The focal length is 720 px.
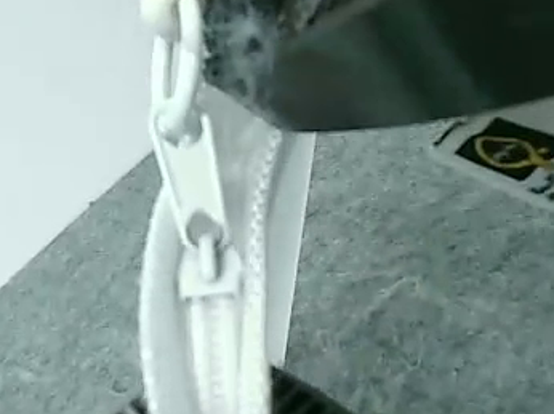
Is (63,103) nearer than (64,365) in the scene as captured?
No

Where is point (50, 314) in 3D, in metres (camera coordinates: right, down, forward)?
(-0.146, 0.069, 0.462)

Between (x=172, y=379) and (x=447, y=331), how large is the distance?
0.719 feet

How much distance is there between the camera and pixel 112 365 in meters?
0.400

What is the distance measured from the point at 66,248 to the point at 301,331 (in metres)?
0.227

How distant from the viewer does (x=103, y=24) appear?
1.659 ft

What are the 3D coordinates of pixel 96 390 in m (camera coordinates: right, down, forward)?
(-0.099, 0.101, 0.392)

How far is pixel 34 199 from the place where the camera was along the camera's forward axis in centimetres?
51.1

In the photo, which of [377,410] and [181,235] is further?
[377,410]

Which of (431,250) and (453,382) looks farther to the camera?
(431,250)

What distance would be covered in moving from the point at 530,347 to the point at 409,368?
0.050m

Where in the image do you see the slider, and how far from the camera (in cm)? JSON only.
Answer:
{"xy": [197, 262], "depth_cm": 11.9}

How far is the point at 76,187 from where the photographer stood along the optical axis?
20.73 inches

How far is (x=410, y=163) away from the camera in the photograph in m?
0.403

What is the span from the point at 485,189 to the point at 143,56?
27.9cm

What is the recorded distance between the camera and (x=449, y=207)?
36.5cm

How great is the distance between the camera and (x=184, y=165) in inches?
4.80

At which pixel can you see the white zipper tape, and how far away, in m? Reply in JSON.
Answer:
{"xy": [221, 390], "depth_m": 0.113}

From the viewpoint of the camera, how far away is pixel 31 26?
1.571ft
